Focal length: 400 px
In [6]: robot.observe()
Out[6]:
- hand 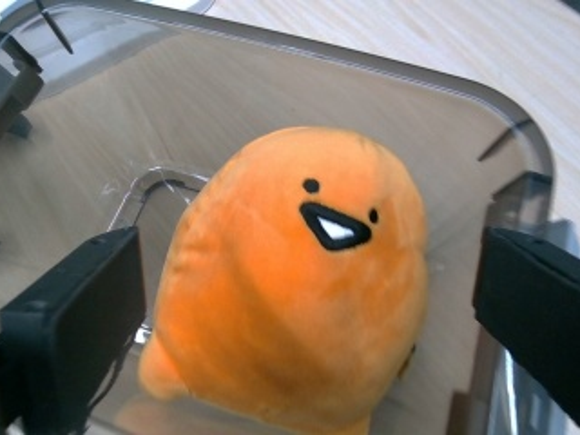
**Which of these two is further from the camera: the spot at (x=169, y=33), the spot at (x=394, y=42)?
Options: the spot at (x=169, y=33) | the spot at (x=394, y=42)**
the spot at (x=394, y=42)

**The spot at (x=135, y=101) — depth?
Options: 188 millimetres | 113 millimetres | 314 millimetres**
314 millimetres

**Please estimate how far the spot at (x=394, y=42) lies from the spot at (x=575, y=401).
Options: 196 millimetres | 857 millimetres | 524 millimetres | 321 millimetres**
321 millimetres

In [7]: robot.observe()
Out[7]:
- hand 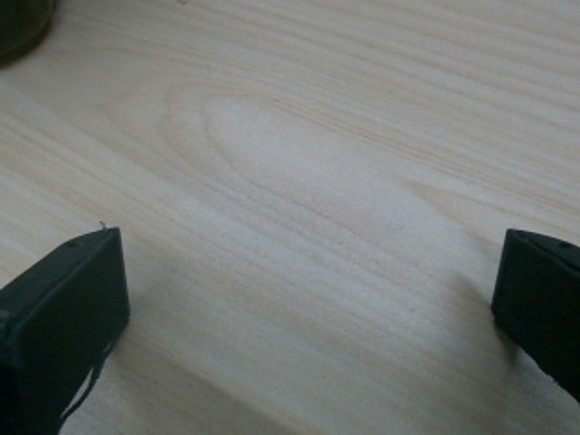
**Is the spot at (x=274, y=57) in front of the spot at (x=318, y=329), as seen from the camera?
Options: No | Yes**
No

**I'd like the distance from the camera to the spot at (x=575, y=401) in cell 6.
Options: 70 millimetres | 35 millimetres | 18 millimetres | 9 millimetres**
70 millimetres

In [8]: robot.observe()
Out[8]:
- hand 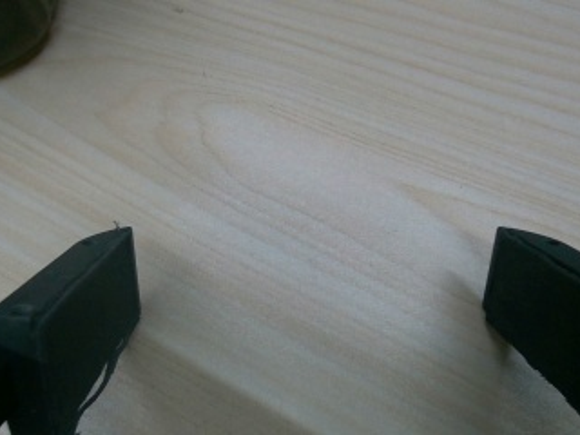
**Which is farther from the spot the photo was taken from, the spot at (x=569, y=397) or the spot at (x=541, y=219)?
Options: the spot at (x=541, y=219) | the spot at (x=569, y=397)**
the spot at (x=541, y=219)

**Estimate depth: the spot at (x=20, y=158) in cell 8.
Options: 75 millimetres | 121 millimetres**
121 millimetres

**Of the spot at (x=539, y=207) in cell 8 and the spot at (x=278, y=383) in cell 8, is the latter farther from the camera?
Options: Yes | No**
No

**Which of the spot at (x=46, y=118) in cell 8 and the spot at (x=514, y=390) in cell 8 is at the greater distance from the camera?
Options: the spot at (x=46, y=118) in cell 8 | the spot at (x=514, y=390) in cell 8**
the spot at (x=46, y=118) in cell 8

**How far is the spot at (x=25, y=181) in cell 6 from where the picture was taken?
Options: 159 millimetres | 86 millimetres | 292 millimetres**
292 millimetres

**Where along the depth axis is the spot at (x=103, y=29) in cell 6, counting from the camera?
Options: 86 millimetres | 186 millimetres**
186 millimetres

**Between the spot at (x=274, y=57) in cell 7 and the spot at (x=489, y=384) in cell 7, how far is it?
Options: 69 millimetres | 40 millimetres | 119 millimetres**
119 millimetres

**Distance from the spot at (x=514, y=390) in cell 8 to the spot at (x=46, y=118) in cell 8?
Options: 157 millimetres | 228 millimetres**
157 millimetres

